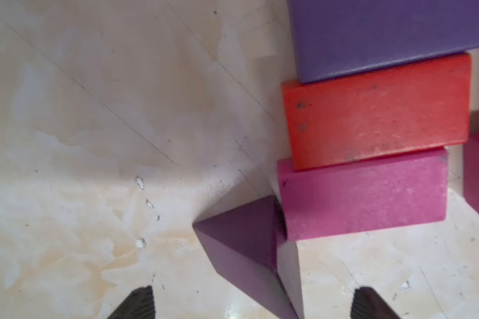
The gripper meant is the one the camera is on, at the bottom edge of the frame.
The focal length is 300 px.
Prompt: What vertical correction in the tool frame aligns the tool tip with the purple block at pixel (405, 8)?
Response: 8.1cm up

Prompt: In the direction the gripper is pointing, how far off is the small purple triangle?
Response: 1.5cm

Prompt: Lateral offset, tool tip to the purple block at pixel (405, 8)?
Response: 4.7cm to the right

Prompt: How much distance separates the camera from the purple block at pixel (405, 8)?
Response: 8.8cm

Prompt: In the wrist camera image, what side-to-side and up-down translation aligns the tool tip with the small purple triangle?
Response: 0.1cm to the right, 0.8cm up

